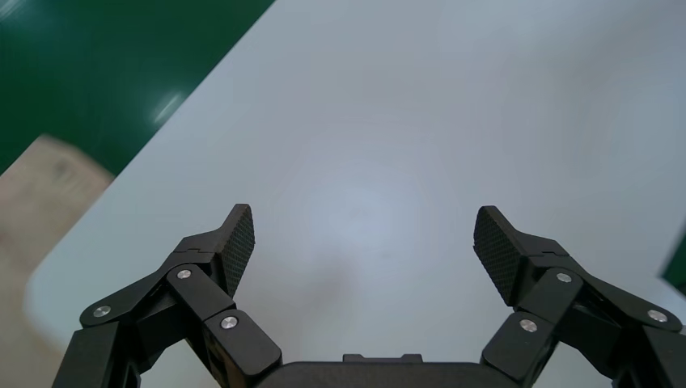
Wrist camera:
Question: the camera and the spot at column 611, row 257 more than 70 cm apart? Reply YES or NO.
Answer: NO

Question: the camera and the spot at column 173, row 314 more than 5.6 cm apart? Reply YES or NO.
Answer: YES

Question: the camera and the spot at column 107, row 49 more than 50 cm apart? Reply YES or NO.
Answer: NO

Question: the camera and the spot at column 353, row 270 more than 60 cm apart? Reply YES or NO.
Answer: NO

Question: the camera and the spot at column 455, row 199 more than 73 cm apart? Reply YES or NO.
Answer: NO

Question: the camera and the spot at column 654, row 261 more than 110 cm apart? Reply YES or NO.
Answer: NO

